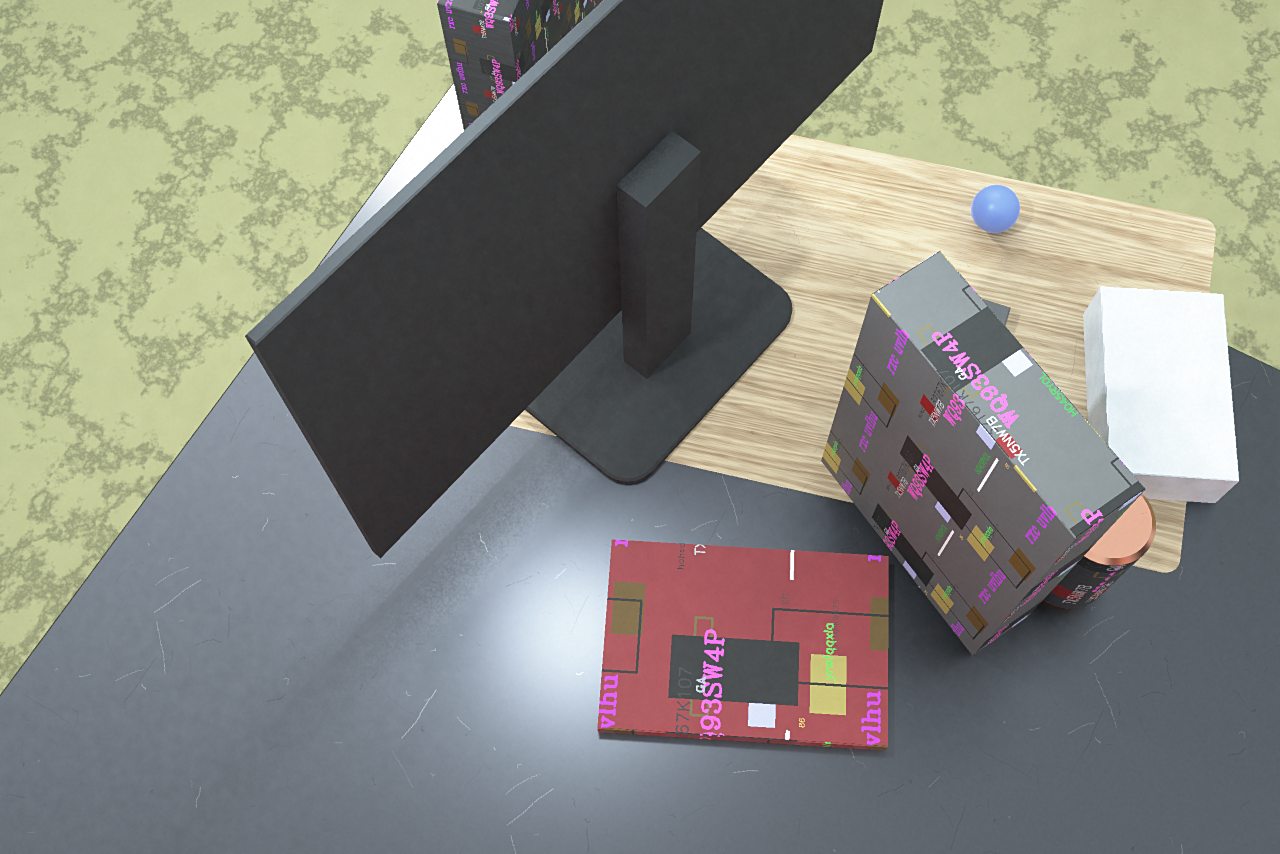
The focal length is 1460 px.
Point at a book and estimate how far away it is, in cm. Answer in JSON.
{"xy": [746, 645], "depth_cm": 109.6}
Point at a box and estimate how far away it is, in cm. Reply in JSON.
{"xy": [1163, 389], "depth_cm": 113.1}
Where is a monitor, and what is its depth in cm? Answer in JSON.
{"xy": [562, 257], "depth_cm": 94.9}
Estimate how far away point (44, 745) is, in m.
1.086
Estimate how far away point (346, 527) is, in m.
1.149
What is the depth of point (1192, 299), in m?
1.160
